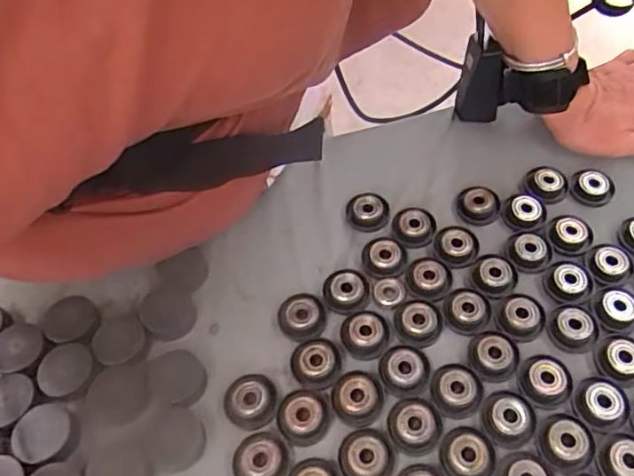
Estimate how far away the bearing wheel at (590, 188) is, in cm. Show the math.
Edge pixels: (570, 188), (615, 188)
Real size ≈ 3.3 cm
Size in the image = 615 - 570 = 45 px
Focal length ≈ 580 px
Depth = focal length × real size / size in the image = 580 × 3.3 / 45 = 42.5 cm
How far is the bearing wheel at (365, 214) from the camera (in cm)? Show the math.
Edge pixels: (345, 212), (389, 212)
Real size ≈ 3.3 cm
Size in the image = 389 - 345 = 44 px
Depth = focal length × real size / size in the image = 580 × 3.3 / 44 = 43.5 cm
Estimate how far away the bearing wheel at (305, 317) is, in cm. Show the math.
Edge pixels: (277, 317), (326, 317)
Real size ≈ 3.3 cm
Size in the image = 326 - 277 = 49 px
Depth = focal length × real size / size in the image = 580 × 3.3 / 49 = 39.1 cm
